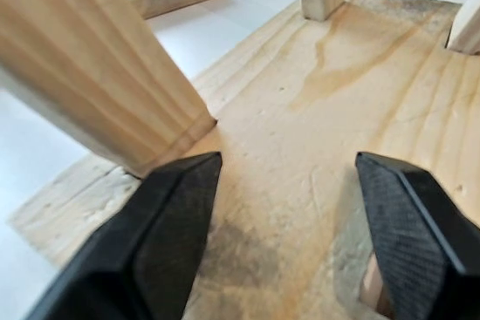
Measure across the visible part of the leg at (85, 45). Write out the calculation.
Real size ≈ 4.2 cm
Endpoints: (21, 96), (133, 9)
Apparent size = √((133 - 21)² + (96 - 9)²) = 142 px
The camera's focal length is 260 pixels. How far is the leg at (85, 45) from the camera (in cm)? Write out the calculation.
Distance from the camera = focal length × real size / apparent size = 260 × 4.2 / 142 = 7.7 cm
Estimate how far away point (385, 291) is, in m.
0.072
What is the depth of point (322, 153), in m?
0.111
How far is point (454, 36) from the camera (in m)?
0.153
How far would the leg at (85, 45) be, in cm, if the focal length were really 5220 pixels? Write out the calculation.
Distance from the camera = focal length × real size / apparent size = 5220 × 4.2 / 142 = 154.4 cm
